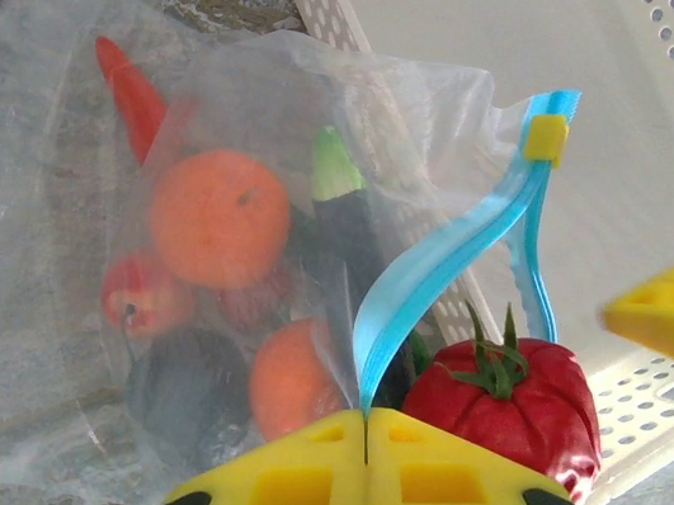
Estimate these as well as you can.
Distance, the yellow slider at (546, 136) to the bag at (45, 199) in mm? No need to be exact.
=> 253
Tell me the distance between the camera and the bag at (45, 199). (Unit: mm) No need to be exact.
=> 271
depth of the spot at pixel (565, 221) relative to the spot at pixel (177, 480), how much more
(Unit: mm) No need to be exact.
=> 67
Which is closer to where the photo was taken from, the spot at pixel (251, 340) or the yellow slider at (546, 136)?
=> yellow slider at (546, 136)
